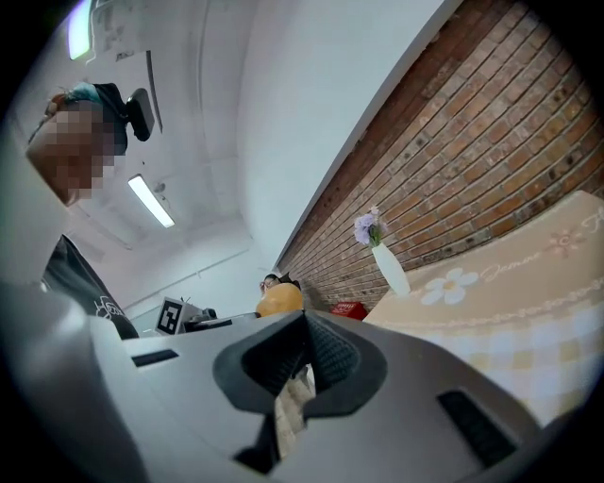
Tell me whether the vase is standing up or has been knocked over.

The vase is standing upright on the table.

Pixel (x=322, y=128) — depth in feet? Round it. Just the number.

2

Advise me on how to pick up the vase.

Grip its white body gently and keep it upright, without squeezing the blossoms.

What's the depth of pixel (x=334, y=290) in this frame in feet? Round it. Just the number.

5

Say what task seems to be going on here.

Unclear, perhaps a tabletop gripper demonstration.

